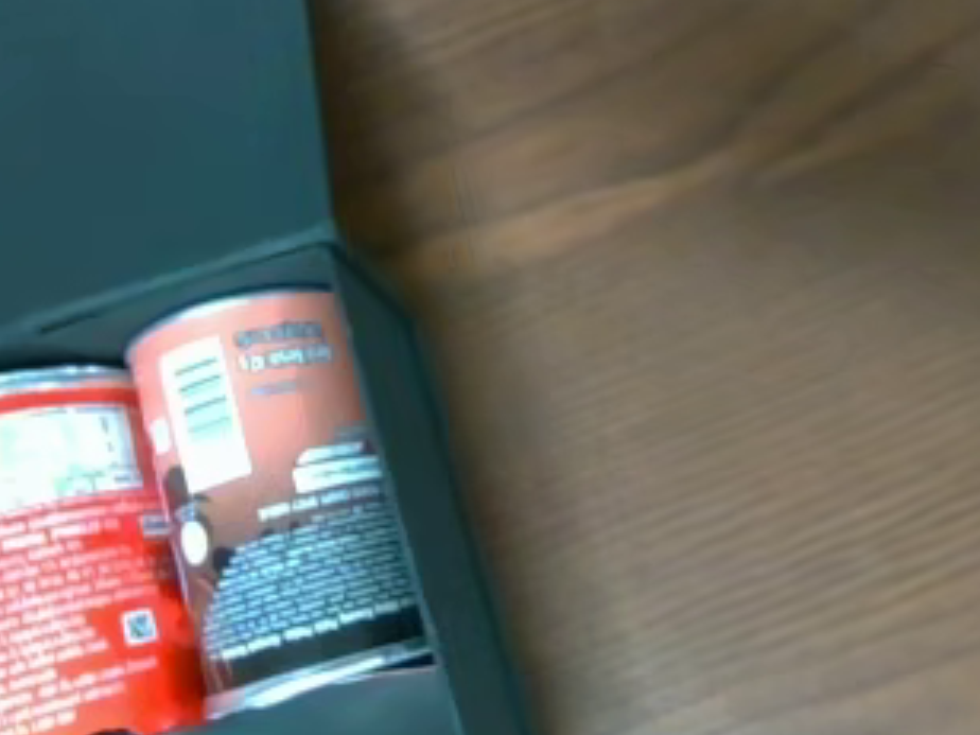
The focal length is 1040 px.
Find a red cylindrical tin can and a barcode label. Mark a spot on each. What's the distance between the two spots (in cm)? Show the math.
Red cylindrical tin can: at (62, 657), depth ≈ 25.3 cm
Barcode label: at (195, 364), depth ≈ 26.1 cm
Offset across the image ≈ 7.9 cm
Depth offset = 26.1 - 25.3 = 0.8 cm
Total distance = √(offset across the image² + depth offset²) = √(7.9² + 0.8²) = 7.9 cm
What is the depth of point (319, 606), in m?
0.251
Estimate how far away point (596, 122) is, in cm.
34.3
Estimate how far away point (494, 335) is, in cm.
33.4
